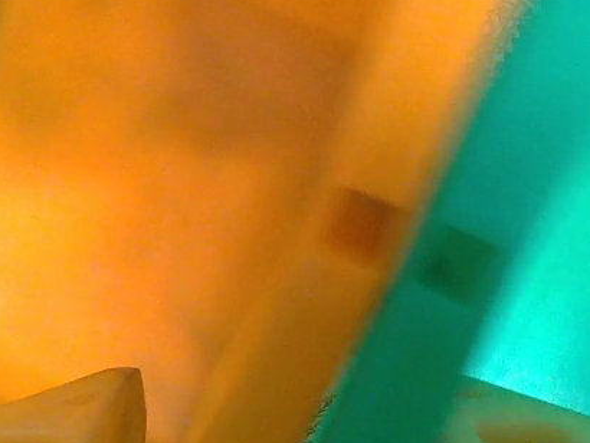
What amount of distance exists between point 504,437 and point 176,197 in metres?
0.094

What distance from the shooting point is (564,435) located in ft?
0.237

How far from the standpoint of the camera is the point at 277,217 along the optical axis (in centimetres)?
13.8

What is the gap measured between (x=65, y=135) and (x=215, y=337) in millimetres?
66

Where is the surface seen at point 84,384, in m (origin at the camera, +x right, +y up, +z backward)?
(-0.032, -0.025, -0.083)

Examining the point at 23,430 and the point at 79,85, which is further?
the point at 79,85

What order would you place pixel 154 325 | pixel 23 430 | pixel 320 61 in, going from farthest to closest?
pixel 154 325 > pixel 320 61 > pixel 23 430

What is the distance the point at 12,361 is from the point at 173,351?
0.051 m

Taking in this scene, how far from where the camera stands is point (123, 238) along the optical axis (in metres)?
0.146

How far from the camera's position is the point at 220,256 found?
0.142 meters

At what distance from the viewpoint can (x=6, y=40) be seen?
141mm

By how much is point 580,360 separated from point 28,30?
0.511 feet

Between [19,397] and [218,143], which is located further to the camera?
[19,397]

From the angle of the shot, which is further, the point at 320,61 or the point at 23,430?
the point at 320,61

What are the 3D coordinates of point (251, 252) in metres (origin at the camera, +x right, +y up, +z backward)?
(-0.011, -0.008, -0.141)

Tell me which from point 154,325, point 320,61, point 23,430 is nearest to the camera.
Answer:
point 23,430

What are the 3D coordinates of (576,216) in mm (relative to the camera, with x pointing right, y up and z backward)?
(60, 1, -125)

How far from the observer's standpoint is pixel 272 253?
0.140 m

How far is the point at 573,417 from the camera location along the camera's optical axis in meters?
0.074

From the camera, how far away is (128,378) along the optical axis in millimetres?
86

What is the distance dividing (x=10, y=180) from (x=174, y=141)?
50 mm

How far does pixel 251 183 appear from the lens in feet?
0.450
